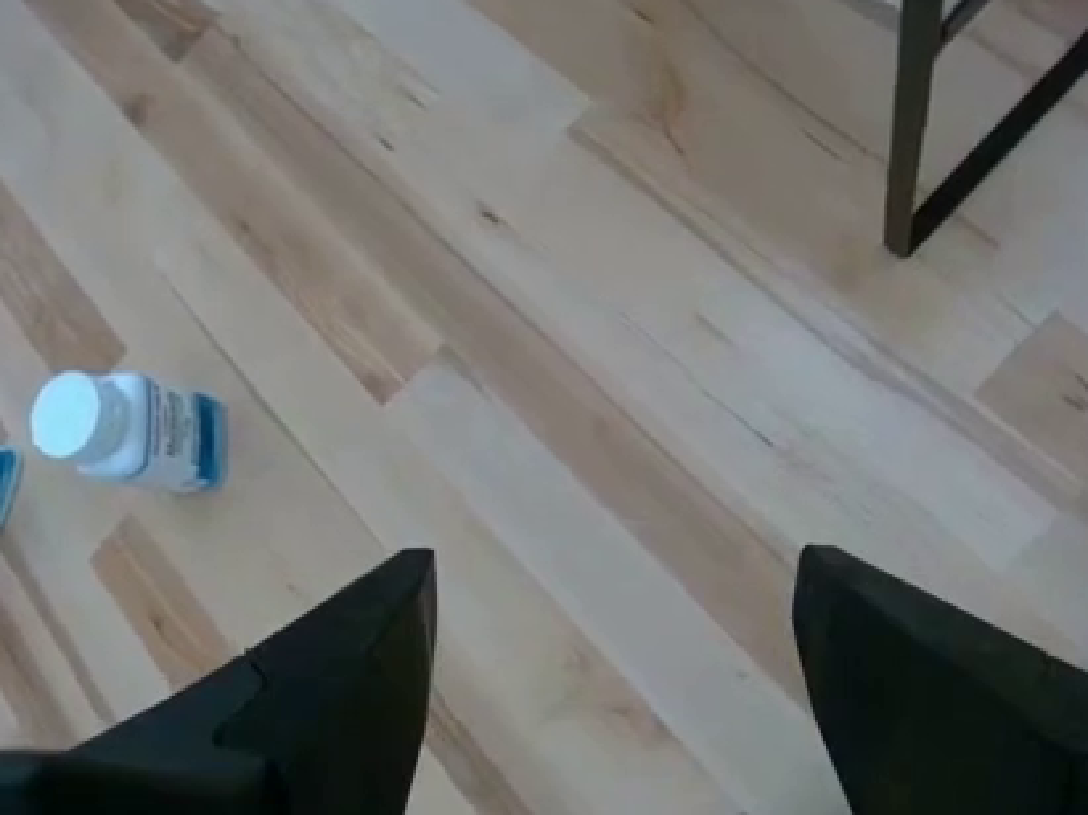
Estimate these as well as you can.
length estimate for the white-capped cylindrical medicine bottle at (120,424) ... 0.088 m
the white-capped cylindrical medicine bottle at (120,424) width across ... 0.048 m
